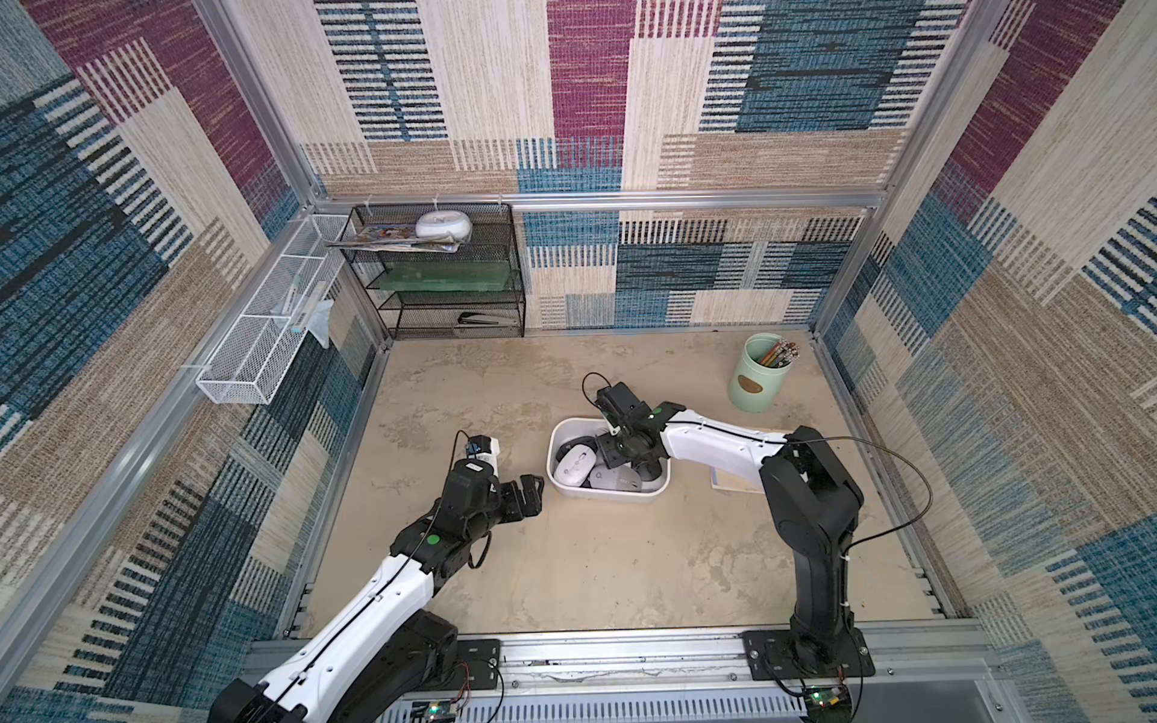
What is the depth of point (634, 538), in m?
0.882
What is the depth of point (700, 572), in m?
0.845
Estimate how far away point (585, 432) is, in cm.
99.3
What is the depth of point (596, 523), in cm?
89.1
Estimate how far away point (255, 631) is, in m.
0.781
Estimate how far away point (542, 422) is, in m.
1.054
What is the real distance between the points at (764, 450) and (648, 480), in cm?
42.6
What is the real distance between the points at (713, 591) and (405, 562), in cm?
55.3
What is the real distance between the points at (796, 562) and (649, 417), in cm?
27.3
